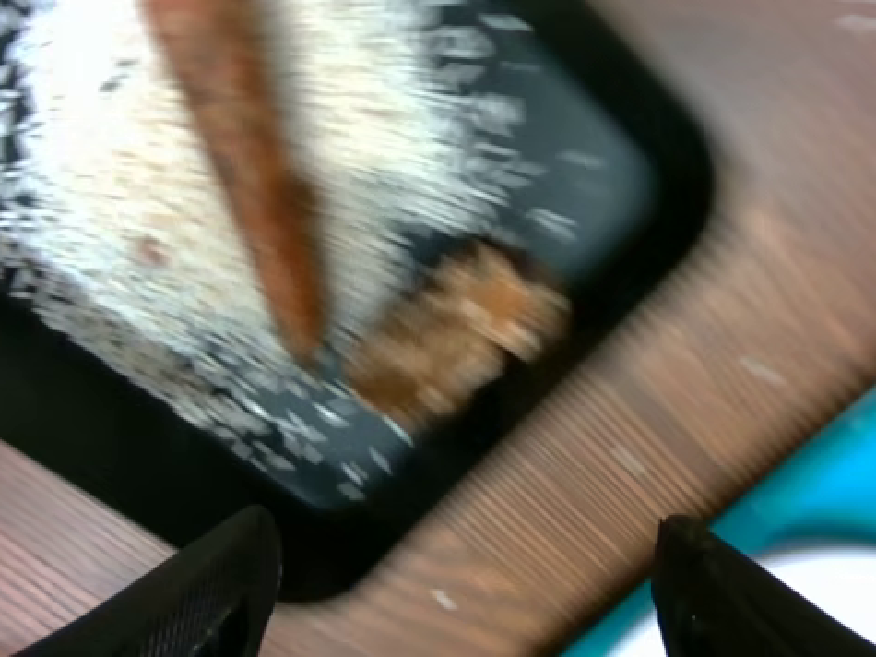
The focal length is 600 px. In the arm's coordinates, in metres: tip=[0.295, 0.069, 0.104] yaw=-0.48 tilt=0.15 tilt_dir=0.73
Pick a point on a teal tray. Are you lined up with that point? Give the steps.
Teal tray: at (875, 488)
Spot straight below the gripper: (449, 351)
Error right in the picture ≈ 0.161 m
Error up in the picture ≈ -0.064 m
Picture right, in the arm's axes = (cos(yaw), sin(yaw)) = (cos(-0.48), sin(-0.48)) = (0.887, -0.462)
Picture up, in the arm's axes = (-sin(yaw), cos(yaw)) = (0.462, 0.887)
Move = error right · picture right + error up · picture up = 0.161 · (0.887, -0.462) + (-0.064) · (0.462, 0.887) = (0.113, -0.131) m
Target = tip + move = (0.295, 0.069) + (0.113, -0.131) = (0.408, -0.062) m
Length of the move = √(0.113² + (-0.131)²) = 0.173 m
Lined up (within 0.02 m)? 0.173 ≥ 0.02, so no
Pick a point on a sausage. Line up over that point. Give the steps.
Sausage: at (205, 30)
Spot straight below the gripper: (449, 351)
Error right in the picture ≈ -0.059 m
Error up in the picture ≈ 0.084 m
Picture right, in the arm's axes = (cos(yaw), sin(yaw)) = (cos(-0.48), sin(-0.48)) = (0.887, -0.462)
Picture up, in the arm's axes = (-sin(yaw), cos(yaw)) = (0.462, 0.887)
Move = error right · picture right + error up · picture up = -0.059 · (0.887, -0.462) + 0.084 · (0.462, 0.887) = (-0.014, 0.102) m
Target = tip + move = (0.295, 0.069) + (-0.014, 0.102) = (0.281, 0.171) m
Length of the move = √((-0.014)² + 0.102²) = 0.103 m
Lined up before the move (within 0.02 m)? 0.103 ≥ 0.02, so no
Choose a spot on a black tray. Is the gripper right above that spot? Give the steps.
Black tray: at (611, 133)
Spot straight below the gripper: (449, 351)
Error right in the picture ≈ 0.049 m
Error up in the picture ≈ 0.062 m
Picture right, in the arm's axes = (cos(yaw), sin(yaw)) = (cos(-0.48), sin(-0.48)) = (0.887, -0.462)
Picture up, in the arm's axes = (-sin(yaw), cos(yaw)) = (0.462, 0.887)
Move = error right · picture right + error up · picture up = 0.049 · (0.887, -0.462) + 0.062 · (0.462, 0.887) = (0.072, 0.032) m
Target = tip + move = (0.295, 0.069) + (0.072, 0.032) = (0.367, 0.101) m
Length of the move = √(0.072² + 0.032²) = 0.079 m
Lined up (within 0.02 m)? 0.079 ≥ 0.02, so no
